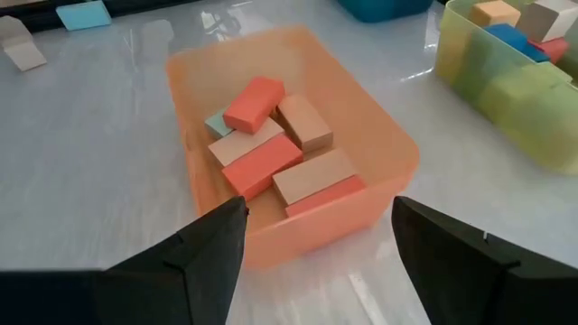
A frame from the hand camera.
Operator: To line the hand up with the orange tray at (x=282, y=54), how far left or right, and how far up or down?
(A) 2 centimeters to the left and 5 centimeters up (B) 2 centimeters to the left and 5 centimeters down
Robot: (A) 2 centimeters to the left and 5 centimeters up
Operator: the depth at the orange tray at (x=282, y=54)?
(A) 14 centimeters (B) 4 centimeters (C) 27 centimeters (D) 7 centimeters
Robot: (C) 27 centimeters
